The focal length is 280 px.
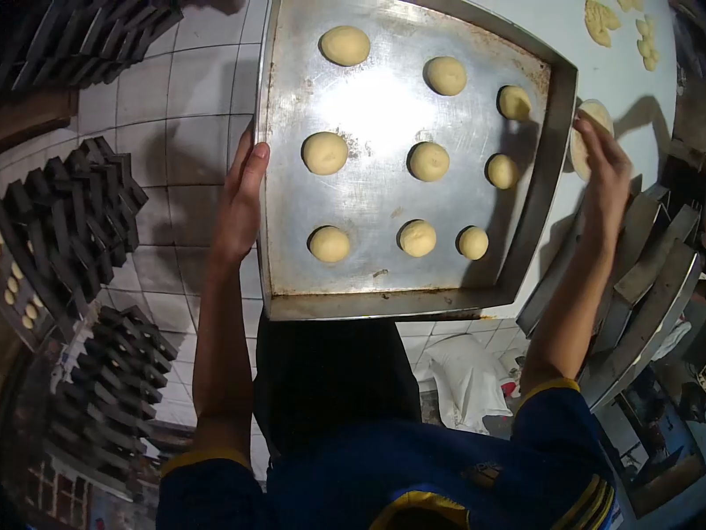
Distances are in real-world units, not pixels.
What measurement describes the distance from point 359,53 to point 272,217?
236 millimetres

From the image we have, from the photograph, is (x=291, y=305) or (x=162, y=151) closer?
(x=291, y=305)

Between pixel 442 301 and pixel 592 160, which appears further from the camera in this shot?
pixel 442 301

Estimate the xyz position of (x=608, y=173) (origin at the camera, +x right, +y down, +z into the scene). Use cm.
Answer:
(29.6, -11.0, 20.1)

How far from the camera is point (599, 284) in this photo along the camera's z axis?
0.250 metres

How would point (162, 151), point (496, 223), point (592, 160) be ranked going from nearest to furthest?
point (592, 160) → point (496, 223) → point (162, 151)

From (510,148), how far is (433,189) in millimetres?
158

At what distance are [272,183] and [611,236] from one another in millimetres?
436

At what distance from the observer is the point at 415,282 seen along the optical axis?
46.0 cm

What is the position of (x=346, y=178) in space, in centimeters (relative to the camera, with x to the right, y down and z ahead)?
(-1.0, -11.2, 34.7)

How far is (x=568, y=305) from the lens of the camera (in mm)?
282

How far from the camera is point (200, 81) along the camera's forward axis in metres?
0.753

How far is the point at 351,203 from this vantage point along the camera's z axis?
1.210ft

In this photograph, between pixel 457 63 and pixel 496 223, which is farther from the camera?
pixel 496 223

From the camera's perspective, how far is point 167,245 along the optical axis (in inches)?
42.22

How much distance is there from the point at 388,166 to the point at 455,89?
0.466ft

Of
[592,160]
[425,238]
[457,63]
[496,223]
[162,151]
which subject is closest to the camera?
[592,160]

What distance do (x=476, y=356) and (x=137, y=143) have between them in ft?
7.249

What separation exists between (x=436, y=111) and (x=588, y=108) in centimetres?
28.4

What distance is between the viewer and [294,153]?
31.5 centimetres

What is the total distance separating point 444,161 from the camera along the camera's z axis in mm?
332

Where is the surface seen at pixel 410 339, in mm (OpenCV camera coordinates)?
(392, 510, 1805)

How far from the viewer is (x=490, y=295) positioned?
1.568ft
